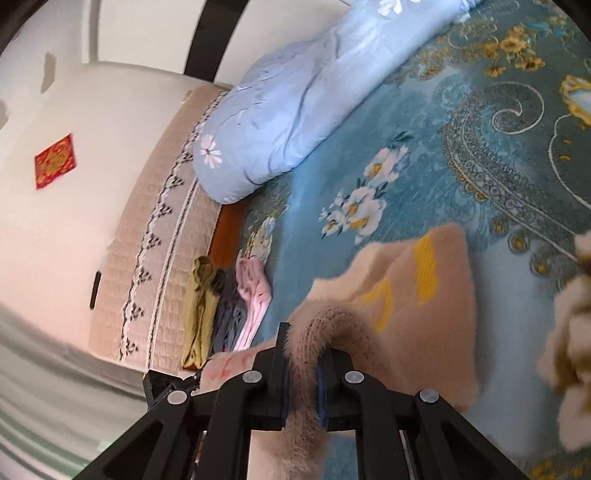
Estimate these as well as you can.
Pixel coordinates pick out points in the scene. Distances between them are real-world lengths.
What is the distance between point [209, 306] and point [323, 135], measured point to point? Round it.
It's about 51 cm.
What's the as-the-crow-flies distance from point [250, 390] to point [358, 157]? Round it.
Close to 42 cm.
Is point [250, 390] at a shallower depth than point [157, 238]? Return a boolean.
True
From this vantage point, how far off is point [453, 124]? Round it.
It's 23 cm away.
Order point [323, 135] and point [358, 157] by distance to the camera: which is closest?
Should be point [358, 157].
Camera distance of point [209, 306]? Round it.
Depth: 54 cm.
Measure how far point [453, 124] and point [157, 238] are from each other. Round it.
Just about 111 cm.
